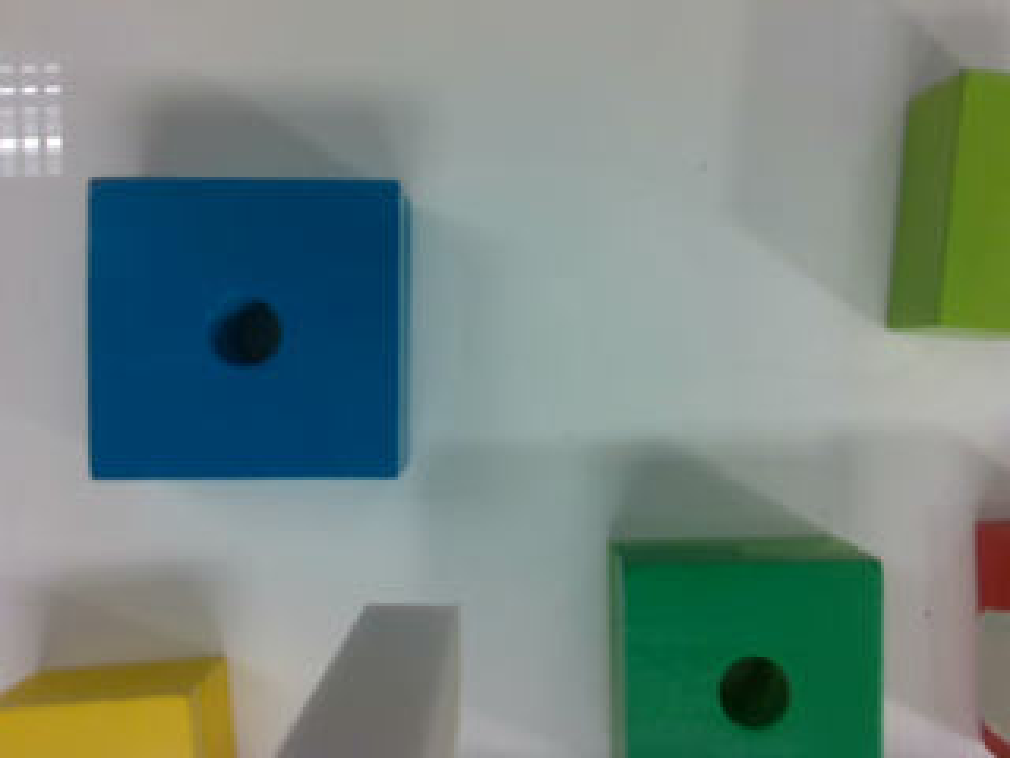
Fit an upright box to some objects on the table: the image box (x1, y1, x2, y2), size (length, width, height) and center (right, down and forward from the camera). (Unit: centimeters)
1. blue block: [88, 180, 410, 480]; [7.1, 6.7, 3.0]; [-5.8, -1.1, 23.6] cm

